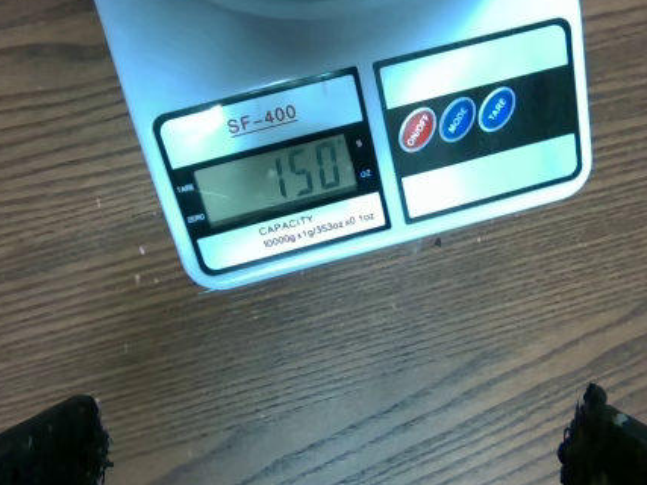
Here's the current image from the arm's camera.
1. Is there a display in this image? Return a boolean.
True
